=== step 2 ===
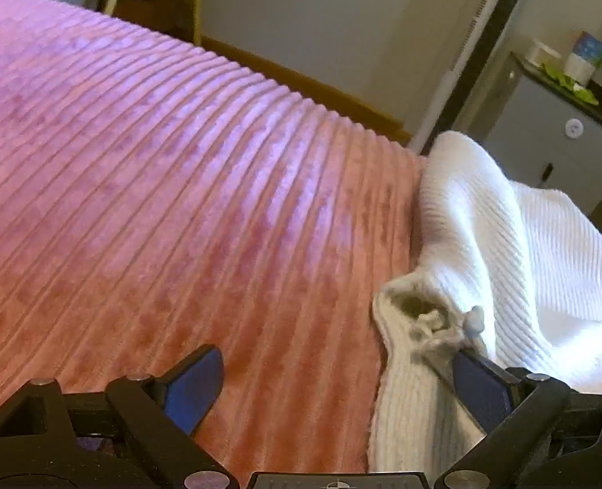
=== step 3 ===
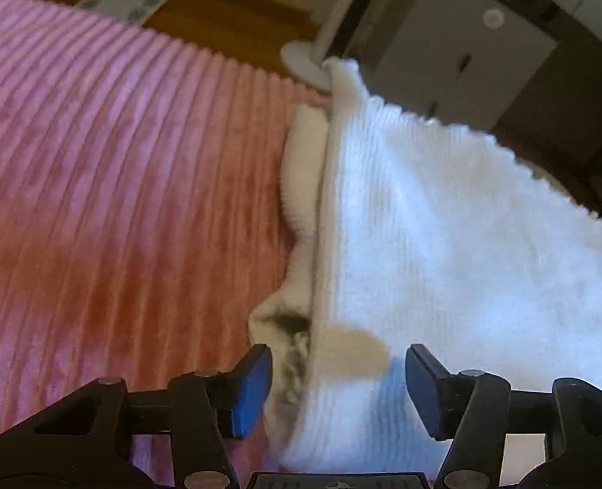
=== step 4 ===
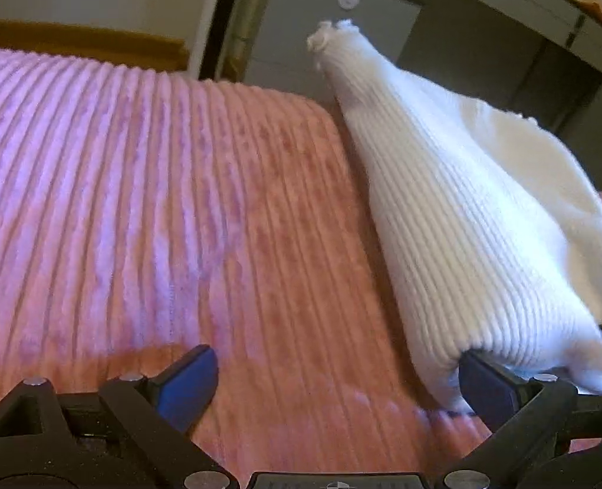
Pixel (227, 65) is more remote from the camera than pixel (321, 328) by 118 cm.
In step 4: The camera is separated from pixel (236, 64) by 134 cm.
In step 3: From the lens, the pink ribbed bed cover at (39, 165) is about 19 cm away.
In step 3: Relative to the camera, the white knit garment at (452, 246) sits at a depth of 24 cm.
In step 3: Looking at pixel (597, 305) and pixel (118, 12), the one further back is pixel (118, 12).
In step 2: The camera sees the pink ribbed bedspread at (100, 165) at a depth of 21 cm.
